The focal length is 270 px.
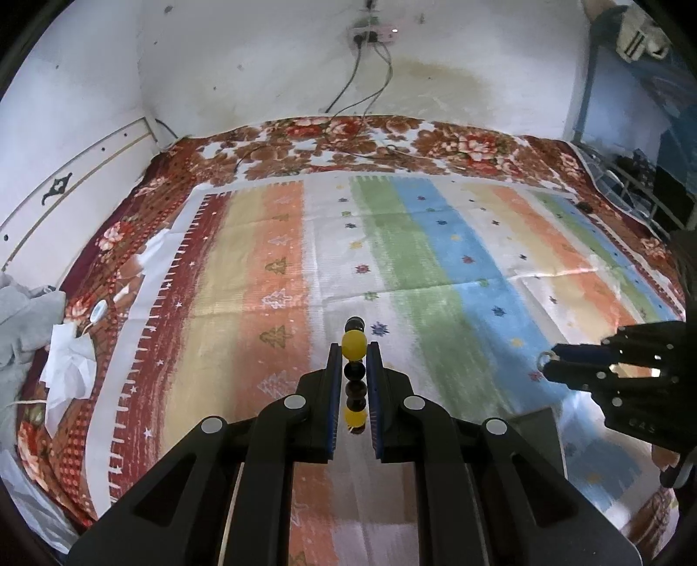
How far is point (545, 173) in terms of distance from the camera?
86.6 cm

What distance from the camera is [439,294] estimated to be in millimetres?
388

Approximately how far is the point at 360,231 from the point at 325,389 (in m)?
0.431

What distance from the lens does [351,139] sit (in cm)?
85.9

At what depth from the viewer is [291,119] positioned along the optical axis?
2.992 feet

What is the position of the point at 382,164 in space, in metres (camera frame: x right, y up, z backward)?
(0.090, 0.372, -0.750)

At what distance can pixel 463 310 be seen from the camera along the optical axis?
369 mm

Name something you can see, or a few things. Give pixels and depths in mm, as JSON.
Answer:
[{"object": "striped mat", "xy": [414, 261], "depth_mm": 439}]

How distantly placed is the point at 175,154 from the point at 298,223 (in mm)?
715

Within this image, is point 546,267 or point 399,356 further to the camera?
point 546,267

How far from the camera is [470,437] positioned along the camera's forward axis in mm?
63

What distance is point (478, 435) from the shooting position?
0.063 m

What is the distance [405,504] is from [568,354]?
19.9cm

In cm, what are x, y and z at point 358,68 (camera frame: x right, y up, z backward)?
(2.0, 85.8, -78.9)

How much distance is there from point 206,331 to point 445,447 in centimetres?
35.1

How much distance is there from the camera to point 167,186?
2.104 ft

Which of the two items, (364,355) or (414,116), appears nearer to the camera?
(364,355)

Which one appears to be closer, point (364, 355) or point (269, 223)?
point (364, 355)
